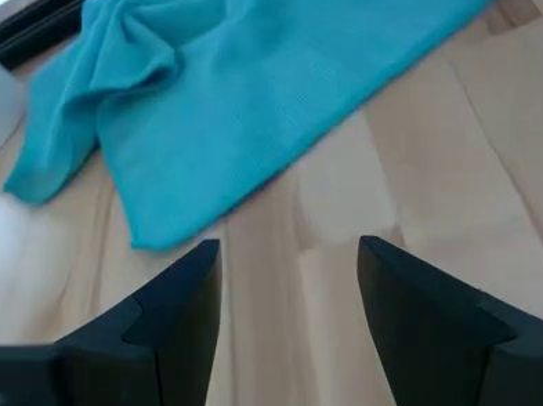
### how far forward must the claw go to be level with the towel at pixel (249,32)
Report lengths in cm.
19.2 centimetres

